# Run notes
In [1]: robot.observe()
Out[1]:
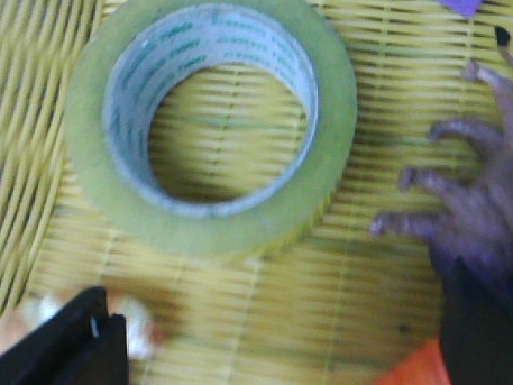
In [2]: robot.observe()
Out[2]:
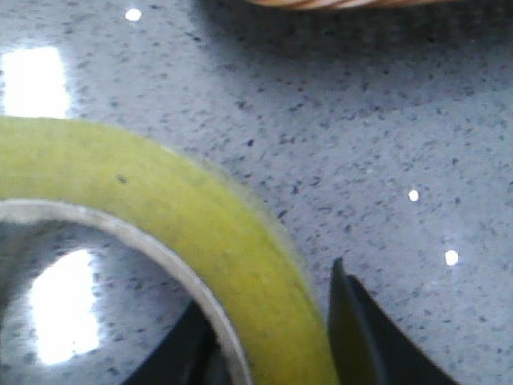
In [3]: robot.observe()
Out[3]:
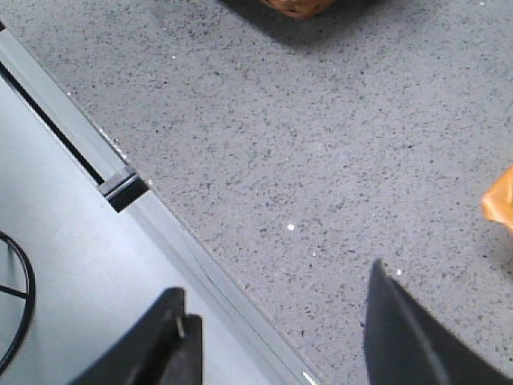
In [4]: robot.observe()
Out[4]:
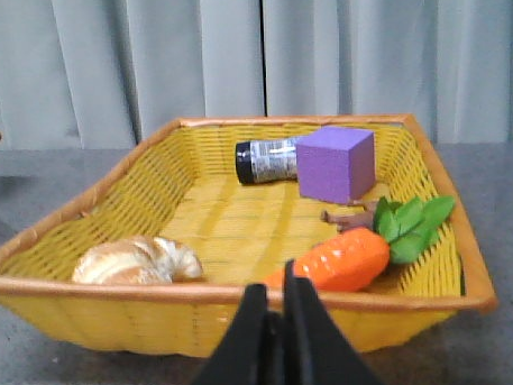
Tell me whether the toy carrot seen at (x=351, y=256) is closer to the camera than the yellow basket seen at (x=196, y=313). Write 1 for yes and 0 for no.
0
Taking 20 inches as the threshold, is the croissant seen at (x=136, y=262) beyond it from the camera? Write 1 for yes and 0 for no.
0
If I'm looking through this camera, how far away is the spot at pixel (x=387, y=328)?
I'd say 11.9 inches.
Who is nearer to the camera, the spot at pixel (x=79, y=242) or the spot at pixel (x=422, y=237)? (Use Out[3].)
Looks like the spot at pixel (x=422, y=237).
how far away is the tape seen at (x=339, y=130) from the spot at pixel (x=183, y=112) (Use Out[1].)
roughly 3.6 inches
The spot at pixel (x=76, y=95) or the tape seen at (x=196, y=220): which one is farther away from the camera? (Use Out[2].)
The spot at pixel (x=76, y=95), I'd say.
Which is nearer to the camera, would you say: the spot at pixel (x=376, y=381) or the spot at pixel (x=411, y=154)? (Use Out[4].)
Should be the spot at pixel (x=376, y=381).
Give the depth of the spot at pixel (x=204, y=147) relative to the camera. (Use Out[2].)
The spot at pixel (x=204, y=147) sits about 7.1 inches away.
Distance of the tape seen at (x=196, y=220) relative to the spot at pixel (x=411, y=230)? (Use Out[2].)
Straight line: 4.5 inches.
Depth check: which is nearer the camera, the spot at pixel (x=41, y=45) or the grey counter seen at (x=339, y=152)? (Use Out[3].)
The grey counter seen at (x=339, y=152) is closest.
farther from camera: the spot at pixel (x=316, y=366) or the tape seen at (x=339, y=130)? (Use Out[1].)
The spot at pixel (x=316, y=366) is further away.
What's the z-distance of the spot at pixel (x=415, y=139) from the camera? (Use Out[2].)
That's 7.5 inches.
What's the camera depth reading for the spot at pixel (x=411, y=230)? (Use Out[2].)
It's roughly 7.4 inches from the lens.
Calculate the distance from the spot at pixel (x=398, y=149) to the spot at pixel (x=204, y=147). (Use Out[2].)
About 2.6 inches.
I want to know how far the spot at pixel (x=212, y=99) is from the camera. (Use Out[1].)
It's 10.4 inches away.
